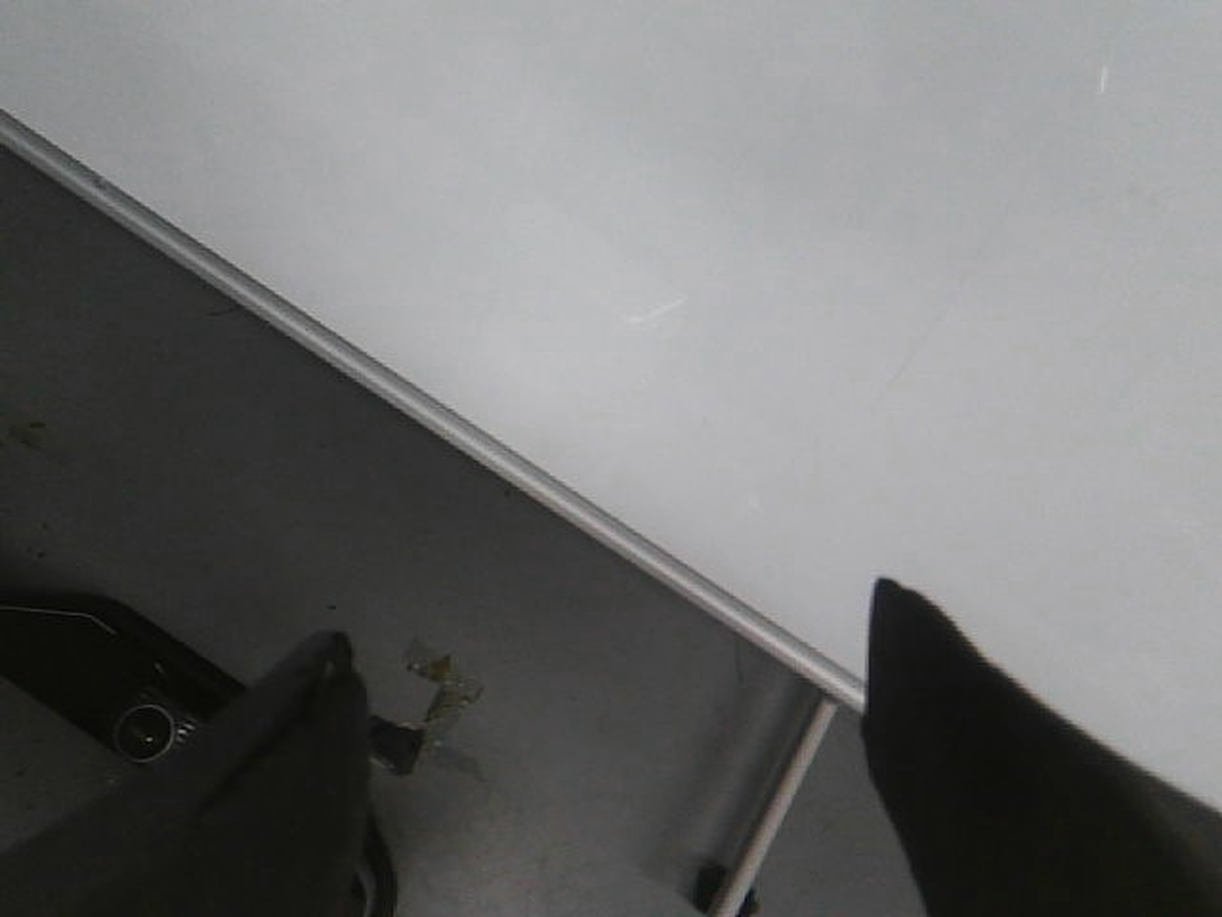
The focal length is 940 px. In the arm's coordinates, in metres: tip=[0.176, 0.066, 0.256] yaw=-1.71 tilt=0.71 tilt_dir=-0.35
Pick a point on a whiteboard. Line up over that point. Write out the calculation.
Whiteboard: at (833, 291)
Spot straight below the gripper: (469, 758)
Offset right in the image ≈ 0.113 m
Offset up in the image ≈ 0.157 m
Image right, in the arm's axes = (cos(yaw), sin(yaw)) = (cos(-1.71), sin(-1.71)) = (-0.139, -0.990)
Image up, in the arm's axes = (-sin(yaw), cos(yaw)) = (0.990, -0.139)
Move = offset right · image right + offset up · image up = 0.113 · (-0.139, -0.990) + 0.157 · (0.990, -0.139) = (0.140, -0.134) m
New position = tip + move = (0.176, 0.066) + (0.140, -0.134) = (0.316, -0.068) m
Length of the move = √(0.140² + (-0.134)²) = 0.194 m
Lined up before moving (within 0.02 m)? 0.194 ≥ 0.02, so no
